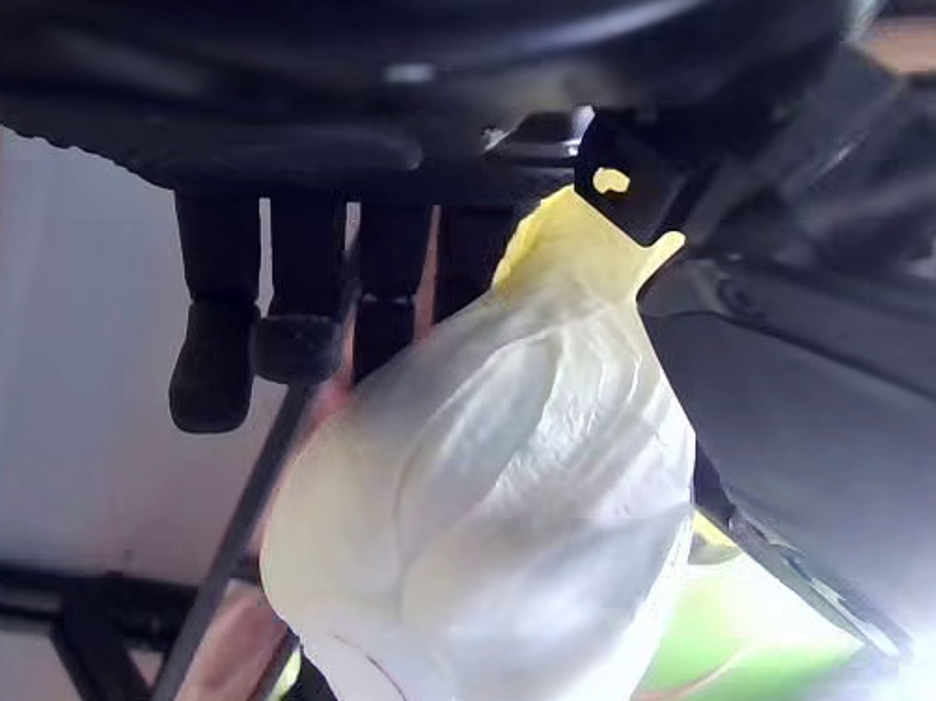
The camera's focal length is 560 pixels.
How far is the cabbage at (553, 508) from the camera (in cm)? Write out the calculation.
Actual size ≈ 5.9 cm
Edge pixels: (392, 362), (668, 613)
Size in the image = √((668 - 392)² + (613 - 362)²) = 373 px
Depth = focal length × actual size / size in the image = 560 × 5.9 / 373 = 8.9 cm
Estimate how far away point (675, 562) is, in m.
0.09
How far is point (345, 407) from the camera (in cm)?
10.4
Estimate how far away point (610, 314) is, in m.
0.09
